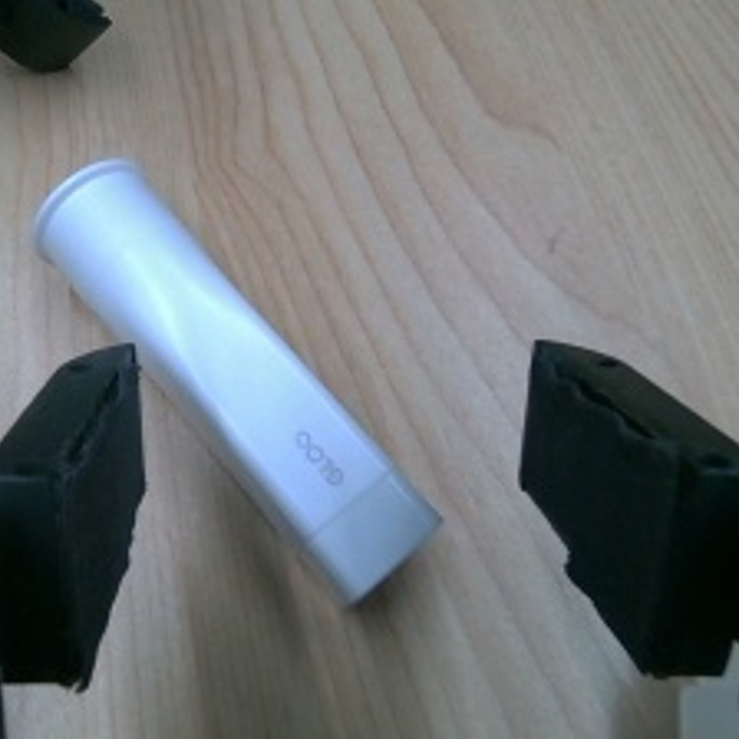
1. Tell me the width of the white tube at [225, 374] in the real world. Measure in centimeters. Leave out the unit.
1.9
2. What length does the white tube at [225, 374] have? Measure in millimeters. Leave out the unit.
88
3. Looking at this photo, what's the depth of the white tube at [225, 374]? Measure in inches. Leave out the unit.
4.8
